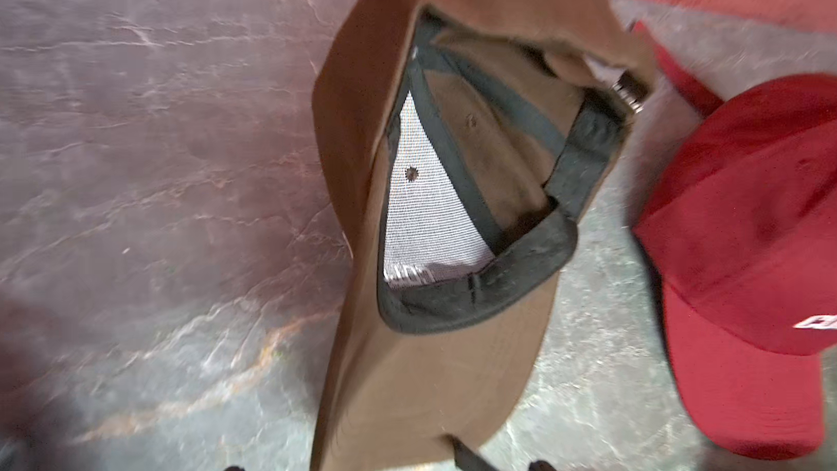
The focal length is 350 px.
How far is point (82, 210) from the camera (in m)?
0.186
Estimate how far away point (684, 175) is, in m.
0.251
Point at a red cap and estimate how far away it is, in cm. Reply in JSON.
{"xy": [759, 229], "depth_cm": 21.5}
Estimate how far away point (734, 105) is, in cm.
25.6
